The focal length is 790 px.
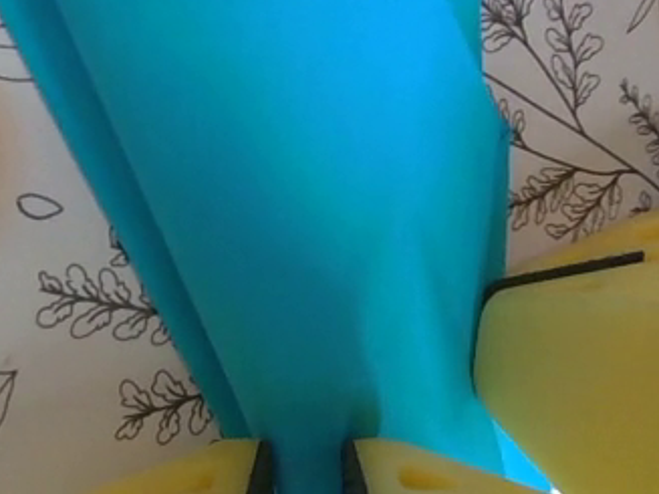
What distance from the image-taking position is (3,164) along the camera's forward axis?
8.1cm

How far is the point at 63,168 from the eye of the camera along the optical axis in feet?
0.28

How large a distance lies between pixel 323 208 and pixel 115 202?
0.079 ft

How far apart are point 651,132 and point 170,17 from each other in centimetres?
8.1

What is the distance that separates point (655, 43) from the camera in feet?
0.40

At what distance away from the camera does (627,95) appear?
121 mm

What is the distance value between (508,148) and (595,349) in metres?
0.04

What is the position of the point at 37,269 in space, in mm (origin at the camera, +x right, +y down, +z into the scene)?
(-32, 2, 85)

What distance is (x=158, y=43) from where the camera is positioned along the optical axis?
0.08m

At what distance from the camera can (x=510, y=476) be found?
11.7 cm

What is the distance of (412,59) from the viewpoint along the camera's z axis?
95 millimetres

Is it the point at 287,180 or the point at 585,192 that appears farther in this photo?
the point at 585,192

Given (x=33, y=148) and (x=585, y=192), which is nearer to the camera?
(x=33, y=148)

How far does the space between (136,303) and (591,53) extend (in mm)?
76

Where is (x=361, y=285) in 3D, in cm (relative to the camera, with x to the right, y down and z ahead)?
(0.4, 0.5, 9.7)

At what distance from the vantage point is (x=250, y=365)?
0.315 feet

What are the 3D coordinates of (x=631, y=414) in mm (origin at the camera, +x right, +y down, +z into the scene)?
(31, 17, 84)

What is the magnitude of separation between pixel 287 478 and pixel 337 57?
5.3 cm

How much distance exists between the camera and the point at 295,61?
0.09m
